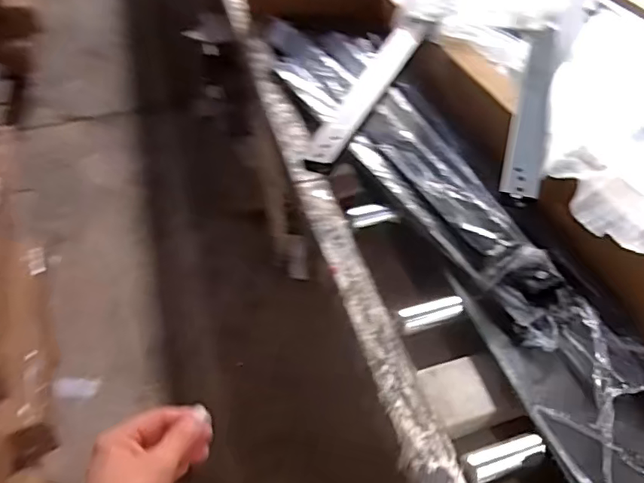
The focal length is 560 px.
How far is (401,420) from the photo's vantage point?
0.60m

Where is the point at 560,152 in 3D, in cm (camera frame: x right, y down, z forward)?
(29.6, -11.0, 67.3)

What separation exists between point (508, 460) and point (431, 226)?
1.072 ft

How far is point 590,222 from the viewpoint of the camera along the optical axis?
59.8cm

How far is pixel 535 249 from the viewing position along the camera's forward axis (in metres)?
0.68

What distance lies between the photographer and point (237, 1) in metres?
1.33

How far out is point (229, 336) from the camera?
1.80 m

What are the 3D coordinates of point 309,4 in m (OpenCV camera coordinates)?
(-0.026, -0.579, 1.401)

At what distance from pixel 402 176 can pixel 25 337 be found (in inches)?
36.22

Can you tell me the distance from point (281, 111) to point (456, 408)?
61.9cm

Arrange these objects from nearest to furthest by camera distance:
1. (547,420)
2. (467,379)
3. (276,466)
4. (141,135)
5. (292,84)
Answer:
1. (547,420)
2. (467,379)
3. (292,84)
4. (276,466)
5. (141,135)

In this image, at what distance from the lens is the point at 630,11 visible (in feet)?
3.33

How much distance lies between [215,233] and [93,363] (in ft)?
2.01

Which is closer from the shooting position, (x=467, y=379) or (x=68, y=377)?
(x=467, y=379)

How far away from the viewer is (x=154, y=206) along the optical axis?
2307 mm

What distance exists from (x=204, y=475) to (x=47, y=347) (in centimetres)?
48.3

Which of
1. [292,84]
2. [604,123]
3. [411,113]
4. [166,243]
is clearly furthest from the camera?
[166,243]

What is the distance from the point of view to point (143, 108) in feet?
8.98

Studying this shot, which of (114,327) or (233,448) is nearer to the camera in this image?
(233,448)

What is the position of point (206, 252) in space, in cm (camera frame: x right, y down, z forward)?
(-41.3, 3.9, 207.2)

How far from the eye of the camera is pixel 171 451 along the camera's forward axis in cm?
41.7

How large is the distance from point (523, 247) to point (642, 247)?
149 mm
